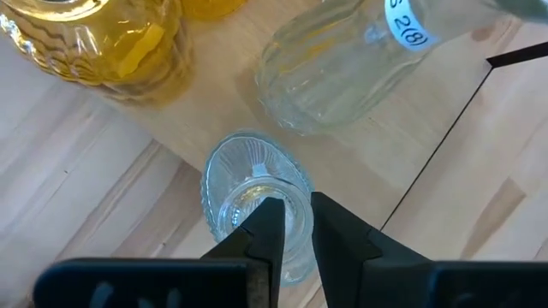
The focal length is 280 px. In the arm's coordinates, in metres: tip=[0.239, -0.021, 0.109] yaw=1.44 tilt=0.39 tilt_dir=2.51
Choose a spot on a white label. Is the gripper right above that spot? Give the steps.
White label: at (408, 23)
Going straight down, the gripper lands at: (260, 178)
Offset right in the image ≈ 0.019 m
Offset up in the image ≈ 0.055 m
Image right, in the arm's axes = (cos(yaw), sin(yaw)) = (cos(1.44), sin(1.44)) = (0.130, 0.991)
Image up, in the arm's axes = (-sin(yaw), cos(yaw)) = (-0.991, 0.130)
Move = offset right * image right + offset up * image up = 0.019 * (0.130, 0.991) + 0.055 * (-0.991, 0.130) = (-0.052, 0.026) m
Target = tip + move = (0.239, -0.021) + (-0.052, 0.026) = (0.187, 0.005) m
Distance to move = sqrt((-0.052)^2 + 0.026^2) = 0.058 m
Lined up (within 0.02 m)? 0.058 >= 0.02, so no
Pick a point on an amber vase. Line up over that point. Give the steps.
Amber vase: at (94, 43)
Going straight down, the gripper lands at: (260, 178)
Offset right in the image ≈ -0.072 m
Offset up in the image ≈ 0.057 m
Image right, in the arm's axes = (cos(yaw), sin(yaw)) = (cos(1.44), sin(1.44)) = (0.130, 0.991)
Image up, in the arm's axes = (-sin(yaw), cos(yaw)) = (-0.991, 0.130)
Move = offset right * image right + offset up * image up = -0.072 * (0.130, 0.991) + 0.057 * (-0.991, 0.130) = (-0.066, -0.064) m
Target = tip + move = (0.239, -0.021) + (-0.066, -0.064) = (0.173, -0.085) m
Distance to move = sqrt((-0.066)^2 + (-0.064)^2) = 0.092 m
Lined up already (within 0.02 m)? 0.092 >= 0.02, so no
